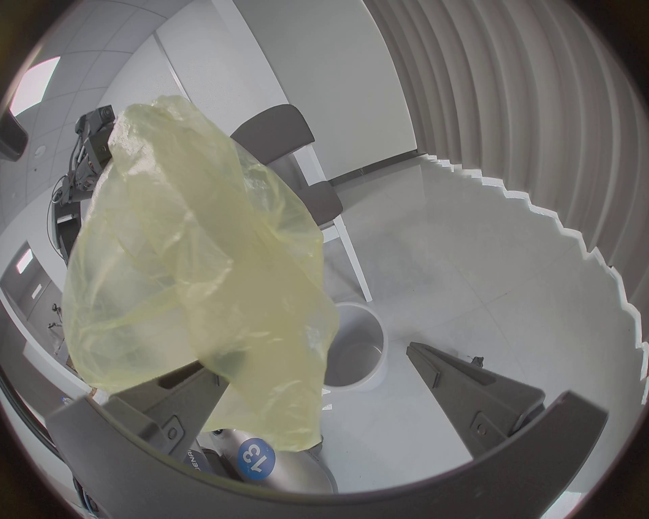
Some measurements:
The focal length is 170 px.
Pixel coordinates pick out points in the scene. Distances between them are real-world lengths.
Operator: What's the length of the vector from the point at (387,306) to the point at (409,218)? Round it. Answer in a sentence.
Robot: The actual distance between the point at (387,306) and the point at (409,218) is close to 0.62 meters.
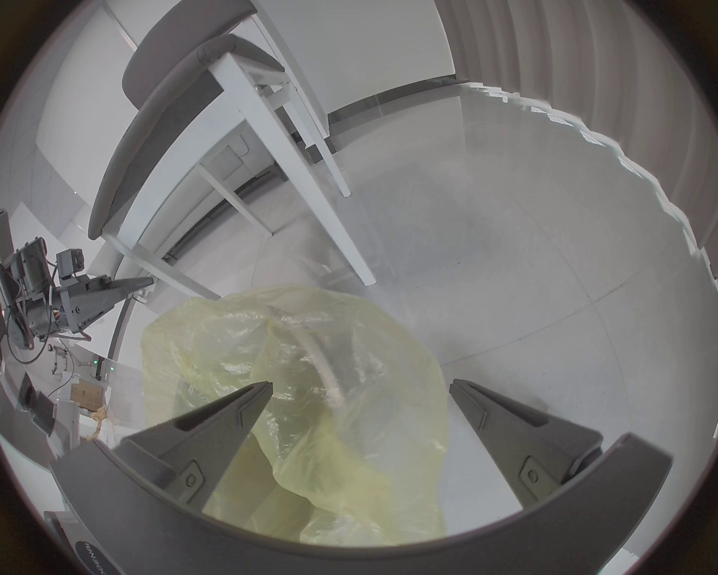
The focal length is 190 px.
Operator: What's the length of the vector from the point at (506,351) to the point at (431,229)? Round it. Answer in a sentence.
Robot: The actual distance between the point at (506,351) and the point at (431,229) is close to 0.30 meters.
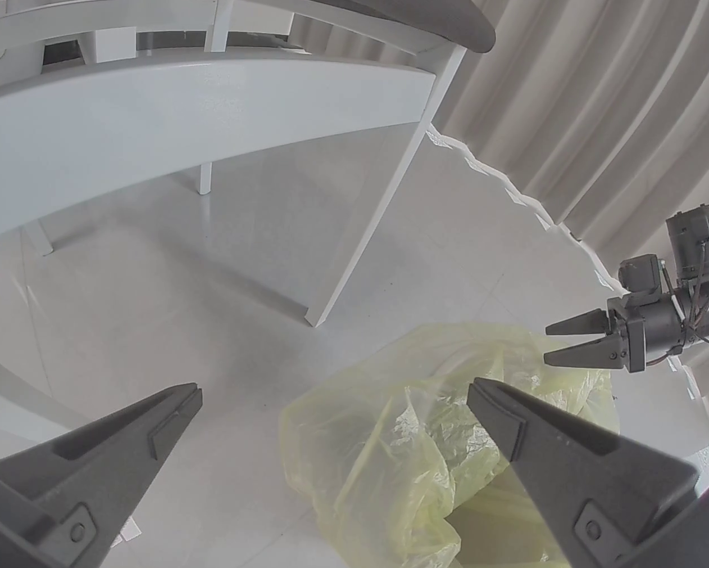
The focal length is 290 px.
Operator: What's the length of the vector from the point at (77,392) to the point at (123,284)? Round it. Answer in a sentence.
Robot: The actual distance between the point at (77,392) and the point at (123,284) is close to 0.18 meters.
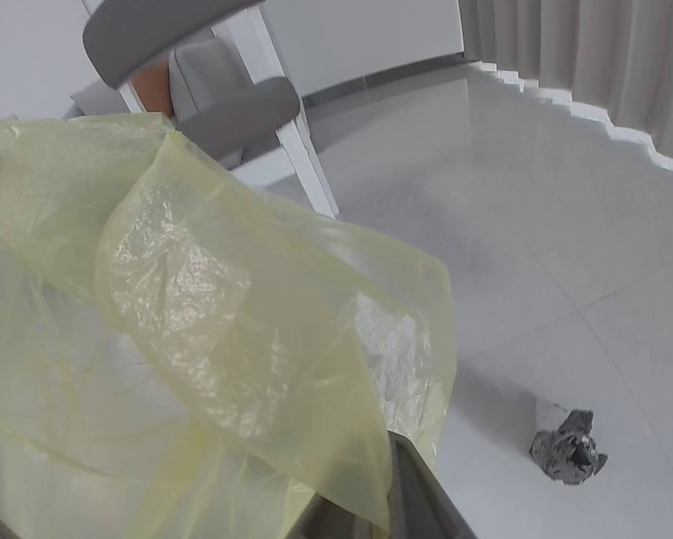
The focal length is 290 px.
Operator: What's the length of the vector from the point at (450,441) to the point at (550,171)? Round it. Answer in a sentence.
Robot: The actual distance between the point at (450,441) and the point at (550,171) is close to 0.82 meters.
